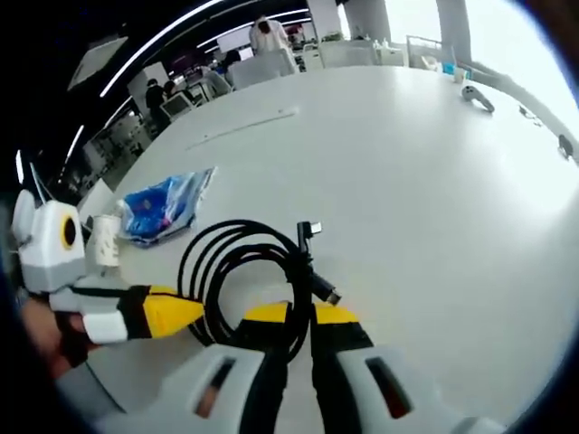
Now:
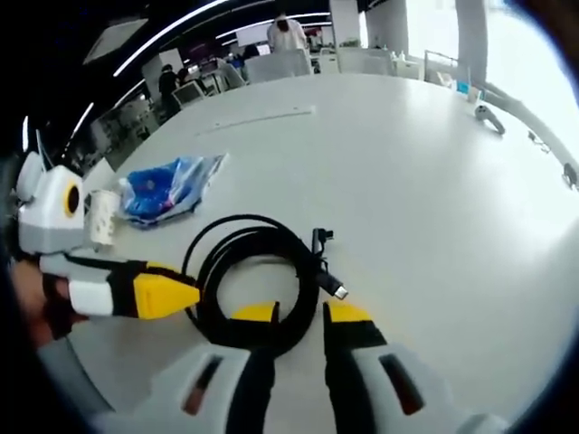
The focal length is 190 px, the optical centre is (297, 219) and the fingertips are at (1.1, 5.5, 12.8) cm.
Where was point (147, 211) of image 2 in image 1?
[147, 230]
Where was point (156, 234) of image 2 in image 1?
[157, 251]
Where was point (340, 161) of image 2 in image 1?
[327, 160]
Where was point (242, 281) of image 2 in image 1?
[240, 289]
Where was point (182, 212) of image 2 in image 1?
[179, 229]
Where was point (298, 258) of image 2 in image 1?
[288, 262]
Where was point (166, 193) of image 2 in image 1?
[163, 212]
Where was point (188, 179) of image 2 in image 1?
[182, 196]
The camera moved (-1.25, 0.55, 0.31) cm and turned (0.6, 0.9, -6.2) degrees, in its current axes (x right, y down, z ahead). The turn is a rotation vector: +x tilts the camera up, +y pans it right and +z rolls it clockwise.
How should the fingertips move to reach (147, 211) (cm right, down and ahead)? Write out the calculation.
Match in image 1: (147, 230)
Lens distortion: too large to triangulate
Depth ≈ 21.5 cm
Right of the camera ≈ -22.3 cm
Down from the camera ≈ -1.2 cm
Offset = (right, down, depth) - fingertips = (-22.3, -1.2, 21.5) - (1.1, 5.5, 12.8) = (-23.4, -6.7, 8.7) cm
If I closed now, would that point be between the fingertips? no
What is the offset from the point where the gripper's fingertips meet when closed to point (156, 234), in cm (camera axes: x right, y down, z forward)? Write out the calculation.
Match in image 1: (157, 251)
Lens distortion: too large to triangulate
Depth ≈ 19.8 cm
Right of the camera ≈ -18.6 cm
Down from the camera ≈ 2.0 cm
Offset = (right, down, depth) - fingertips = (-18.6, 2.0, 19.8) - (1.1, 5.5, 12.8) = (-19.7, -3.5, 7.0) cm
If I closed now, would that point be between the fingertips? no
